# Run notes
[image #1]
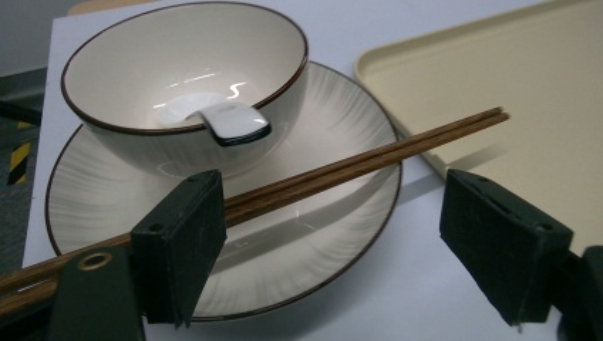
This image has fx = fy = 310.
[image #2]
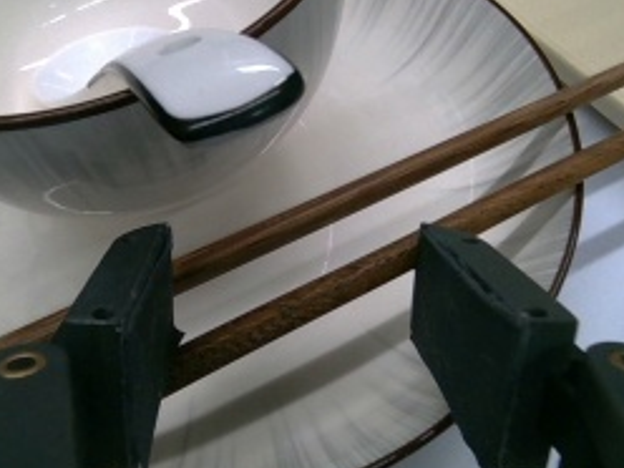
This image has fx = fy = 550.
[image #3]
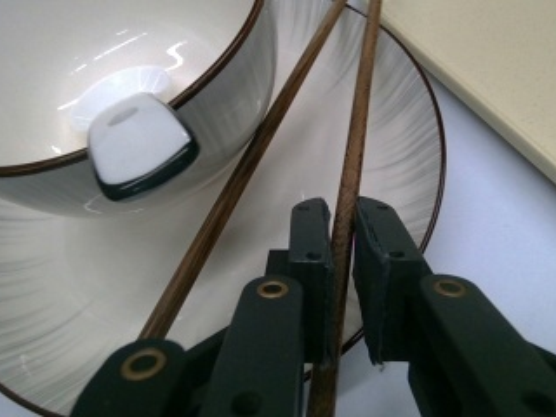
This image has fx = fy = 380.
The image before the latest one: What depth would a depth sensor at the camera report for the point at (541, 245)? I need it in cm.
12.2 cm
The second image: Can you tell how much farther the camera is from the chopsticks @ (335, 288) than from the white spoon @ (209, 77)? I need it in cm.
2.7 cm
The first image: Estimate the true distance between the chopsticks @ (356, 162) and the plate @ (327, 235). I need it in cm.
4.0 cm
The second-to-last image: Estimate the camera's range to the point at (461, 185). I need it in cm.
15.2 cm
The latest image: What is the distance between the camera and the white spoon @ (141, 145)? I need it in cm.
6.5 cm
